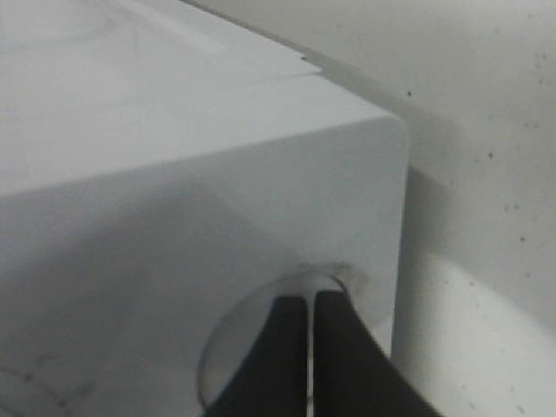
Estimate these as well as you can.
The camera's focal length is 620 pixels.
<question>Would the spot at 438,370 be farther from the viewpoint than the spot at 246,232? Write 1 for yes and 0 for no.</question>
<answer>1</answer>
<question>Would the spot at 243,189 be farther from the viewpoint than the spot at 138,43? Write 1 for yes and 0 for no.</question>
<answer>0</answer>
<question>Would the spot at 350,119 be farther from the viewpoint than the spot at 122,24? Write 1 for yes and 0 for no.</question>
<answer>0</answer>
<question>quick q: the spot at 73,28 under 30 centimetres from the cam? Write 1 for yes and 0 for no.</question>
<answer>1</answer>
<question>What is the Euclidean distance between the spot at 73,28 and the spot at 350,119 (centimeters)?</question>
<answer>around 9.8 centimetres</answer>
<question>Please compute the straight-line distance between the spot at 438,370 and the spot at 246,232. I need it in centimeters.</question>
<answer>around 7.1 centimetres</answer>
<question>Give the 3D distance separating the spot at 122,24 and the spot at 138,43. I need it in centimeters.</question>
<answer>around 2.4 centimetres</answer>
